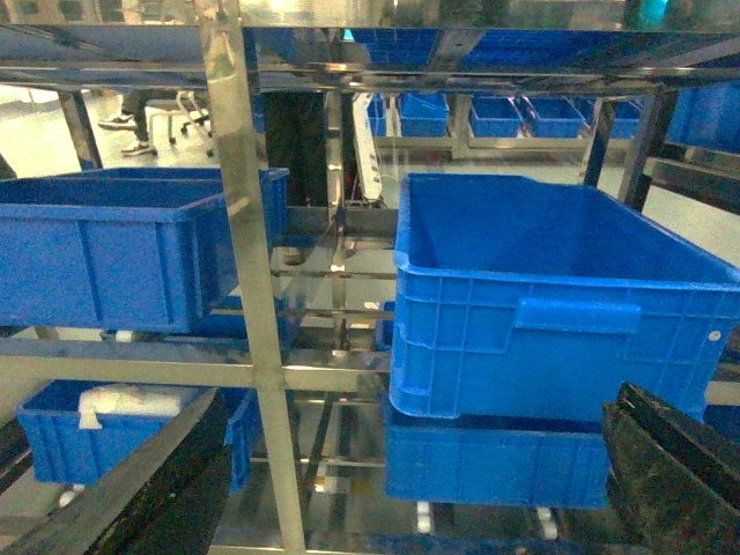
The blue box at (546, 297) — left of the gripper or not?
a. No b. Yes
a
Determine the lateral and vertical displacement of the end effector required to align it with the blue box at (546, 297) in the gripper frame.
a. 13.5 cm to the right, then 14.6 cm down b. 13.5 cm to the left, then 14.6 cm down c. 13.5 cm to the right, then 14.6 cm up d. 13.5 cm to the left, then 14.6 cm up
a
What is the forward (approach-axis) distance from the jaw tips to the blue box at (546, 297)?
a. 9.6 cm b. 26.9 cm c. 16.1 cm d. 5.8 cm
b
